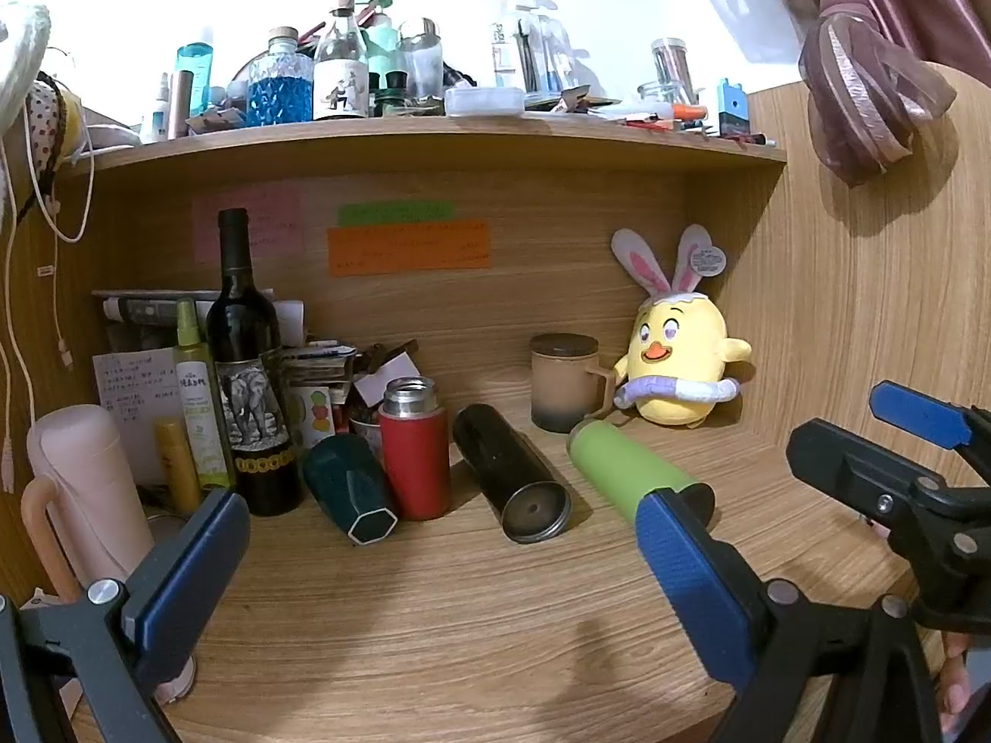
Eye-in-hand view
1. Using column numbers that increase to the right, is the column of the brown mug @ [567, 371] the smaller number compared with the red flask @ [412, 415]?
No
2. If the photo were read like a map with north at the top, which of the brown mug @ [567, 371] or the black tumbler @ [529, 501] would be further south?
The black tumbler
3. Looking at this photo, which side of the wine bottle @ [244, 331] holds the black tumbler @ [529, 501], right or left?
Right
4. If this were one lens of a stereo pair, which would show the smaller disparity between left and right images: the brown mug @ [567, 371] or the wine bottle @ [244, 331]?
The brown mug
5. Suppose the black tumbler @ [529, 501] is moved to where the wine bottle @ [244, 331] now sits. Which way does it go in the image, right or left?
Left
6. Nudge the brown mug @ [567, 371] a little leftward in the picture: are the red flask @ [412, 415] and the brown mug @ [567, 371] then closer together or further apart?
Closer together
